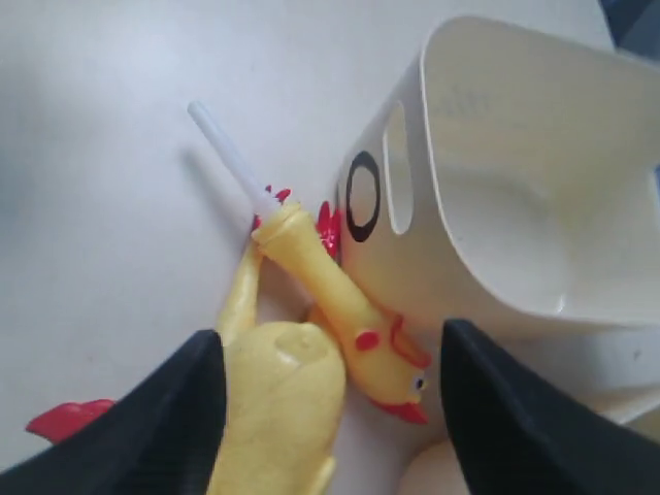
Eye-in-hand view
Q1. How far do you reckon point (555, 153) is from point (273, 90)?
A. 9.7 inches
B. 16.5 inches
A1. A.

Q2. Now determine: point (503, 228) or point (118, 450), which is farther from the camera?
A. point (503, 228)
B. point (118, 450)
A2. A.

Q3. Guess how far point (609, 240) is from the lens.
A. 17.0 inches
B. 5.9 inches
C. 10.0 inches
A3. A.

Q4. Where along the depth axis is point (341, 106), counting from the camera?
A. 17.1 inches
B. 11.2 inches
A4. A.

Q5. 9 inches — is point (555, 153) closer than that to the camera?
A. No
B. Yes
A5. A.

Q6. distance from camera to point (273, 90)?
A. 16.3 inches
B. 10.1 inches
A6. A.

